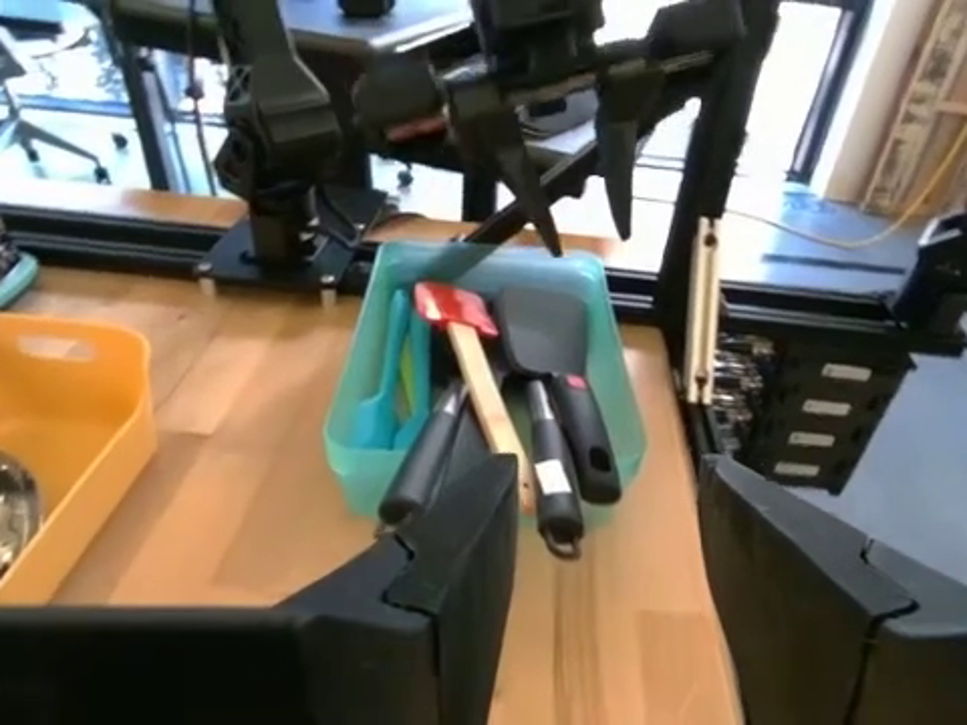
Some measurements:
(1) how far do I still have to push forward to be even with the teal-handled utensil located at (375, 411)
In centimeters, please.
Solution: 28cm
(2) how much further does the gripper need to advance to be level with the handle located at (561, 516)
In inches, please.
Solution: 6in
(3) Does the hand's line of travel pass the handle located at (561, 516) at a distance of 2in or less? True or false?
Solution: False
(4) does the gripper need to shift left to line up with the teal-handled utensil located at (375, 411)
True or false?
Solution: True
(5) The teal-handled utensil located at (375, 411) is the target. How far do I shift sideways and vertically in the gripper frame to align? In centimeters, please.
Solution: Left 12cm; down 11cm
